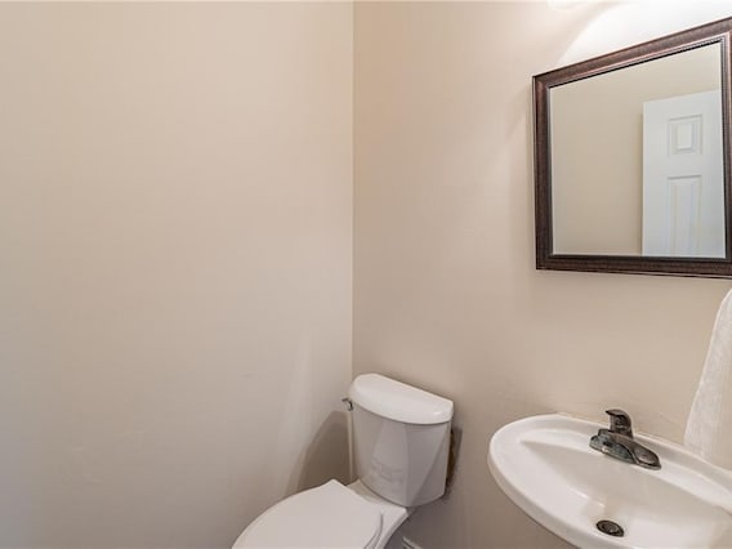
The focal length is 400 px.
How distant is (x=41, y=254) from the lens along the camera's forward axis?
113 cm

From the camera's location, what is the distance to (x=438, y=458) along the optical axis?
1313 mm

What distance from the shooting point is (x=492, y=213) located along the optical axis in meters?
1.25

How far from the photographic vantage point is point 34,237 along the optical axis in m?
1.12

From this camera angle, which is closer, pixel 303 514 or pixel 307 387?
pixel 303 514

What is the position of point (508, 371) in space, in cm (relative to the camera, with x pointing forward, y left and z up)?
(122, -44, -30)

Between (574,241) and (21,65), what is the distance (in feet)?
5.02

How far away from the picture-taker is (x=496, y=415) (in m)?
1.25

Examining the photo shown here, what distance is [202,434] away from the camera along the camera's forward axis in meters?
1.40

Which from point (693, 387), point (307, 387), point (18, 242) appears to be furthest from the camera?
point (307, 387)

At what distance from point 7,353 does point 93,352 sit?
0.19 m

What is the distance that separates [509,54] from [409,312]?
2.99 ft

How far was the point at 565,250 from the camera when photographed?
107cm

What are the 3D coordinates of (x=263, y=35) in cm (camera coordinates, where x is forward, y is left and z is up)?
(148, 37, 87)

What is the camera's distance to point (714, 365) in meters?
0.69

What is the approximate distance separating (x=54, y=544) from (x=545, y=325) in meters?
1.53

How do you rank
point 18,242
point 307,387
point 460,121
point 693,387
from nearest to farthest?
1. point 693,387
2. point 18,242
3. point 460,121
4. point 307,387

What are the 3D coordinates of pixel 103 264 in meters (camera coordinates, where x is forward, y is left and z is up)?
(1.21, 0.77, 0.03)

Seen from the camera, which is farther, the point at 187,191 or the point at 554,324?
the point at 187,191

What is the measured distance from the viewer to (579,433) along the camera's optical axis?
3.30 feet

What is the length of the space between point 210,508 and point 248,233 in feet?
3.20

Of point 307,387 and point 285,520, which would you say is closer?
point 285,520

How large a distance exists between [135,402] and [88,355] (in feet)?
0.67
